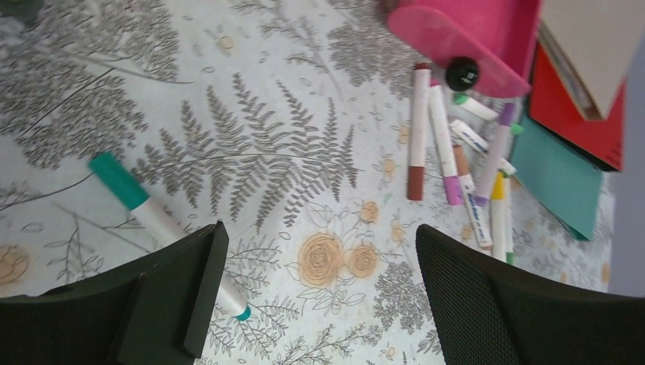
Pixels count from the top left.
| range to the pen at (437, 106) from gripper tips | 21 cm |
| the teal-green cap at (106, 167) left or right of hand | left |
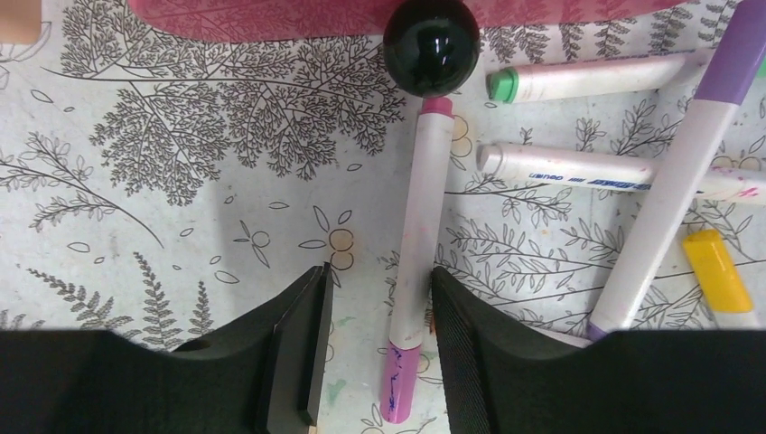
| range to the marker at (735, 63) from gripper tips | 13 cm |
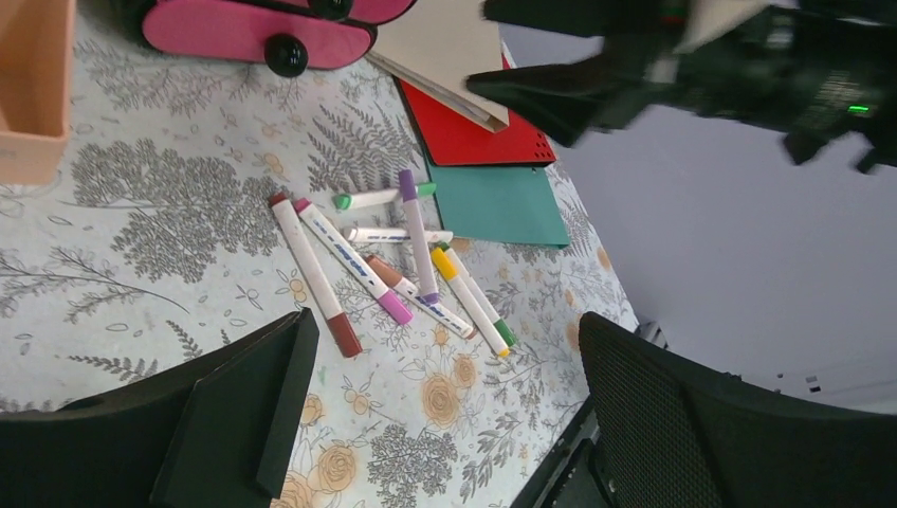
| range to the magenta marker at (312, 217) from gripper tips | 21 cm |
